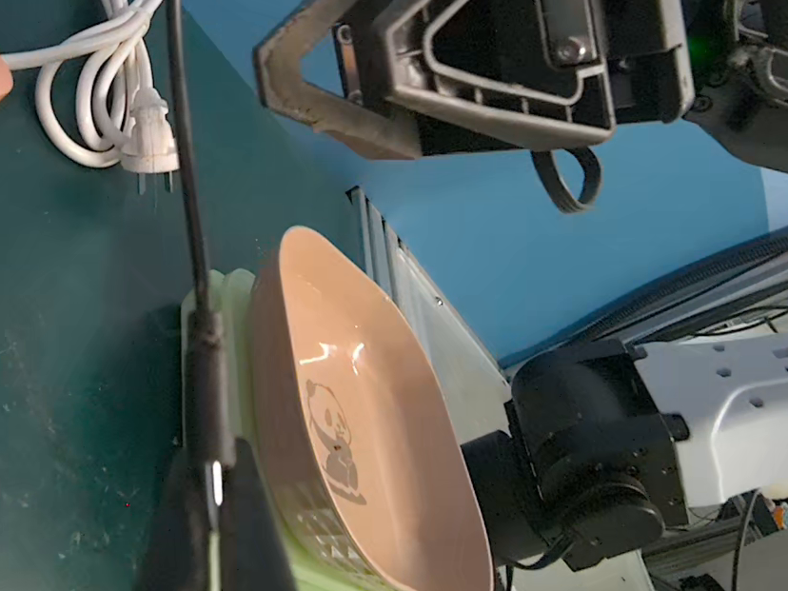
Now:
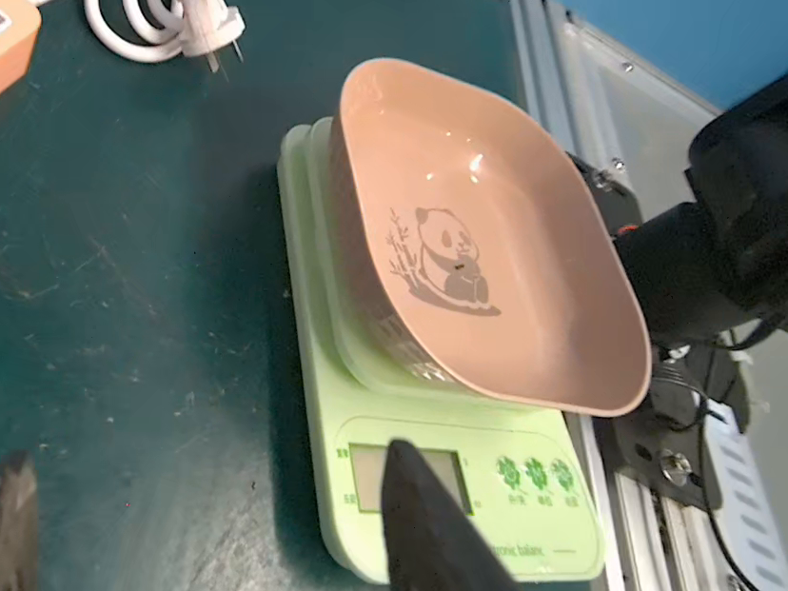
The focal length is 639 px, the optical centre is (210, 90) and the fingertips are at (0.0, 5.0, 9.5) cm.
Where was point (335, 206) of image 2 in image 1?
[261, 363]
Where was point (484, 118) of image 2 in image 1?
[372, 312]
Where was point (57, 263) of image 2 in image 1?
out of view
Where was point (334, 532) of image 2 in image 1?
out of view
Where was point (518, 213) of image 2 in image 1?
[384, 408]
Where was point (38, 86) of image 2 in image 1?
out of view
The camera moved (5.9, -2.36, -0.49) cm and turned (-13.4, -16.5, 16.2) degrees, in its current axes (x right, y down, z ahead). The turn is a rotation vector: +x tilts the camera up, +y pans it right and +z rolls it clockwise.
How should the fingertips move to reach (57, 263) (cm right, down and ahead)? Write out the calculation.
Same point in image 1: out of view, so can't triangulate
Depth ≈ 24.2 cm
Right of the camera ≈ -5.8 cm
Down from the camera ≈ 6.1 cm
Offset = (right, down, depth) − fingertips = (-5.8, 6.1, 24.2) − (0.0, 5.0, 9.5) = (-5.8, 1.1, 14.7) cm
Is that point where the fingertips would close? no
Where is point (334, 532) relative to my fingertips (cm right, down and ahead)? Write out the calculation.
Same point in image 1: out of view, so can't triangulate
Depth ≈ 21.5 cm
Right of the camera ≈ 4.2 cm
Down from the camera ≈ 13.8 cm
Offset = (right, down, depth) − fingertips = (4.2, 13.8, 21.5) − (0.0, 5.0, 9.5) = (4.2, 8.8, 12.0) cm
Is that point where the fingertips would close? no
